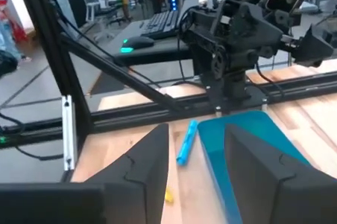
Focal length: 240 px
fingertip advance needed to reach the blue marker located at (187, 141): 12.4 inches.
